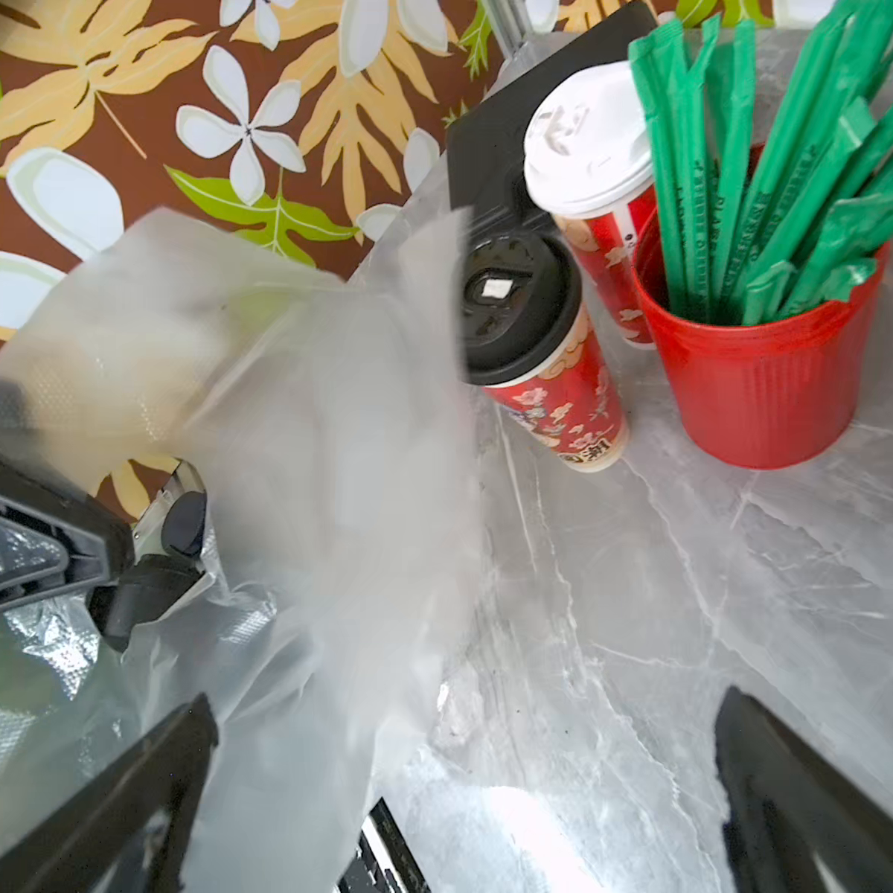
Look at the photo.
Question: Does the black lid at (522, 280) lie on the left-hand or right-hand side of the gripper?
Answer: Right, as far as I can tell.

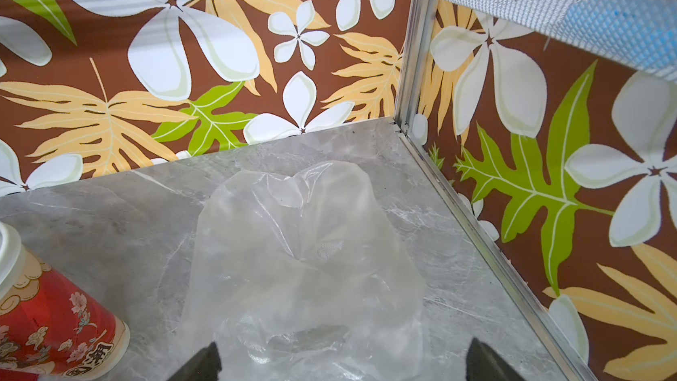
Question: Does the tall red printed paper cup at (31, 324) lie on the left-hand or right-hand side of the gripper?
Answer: Left, as far as I can tell.

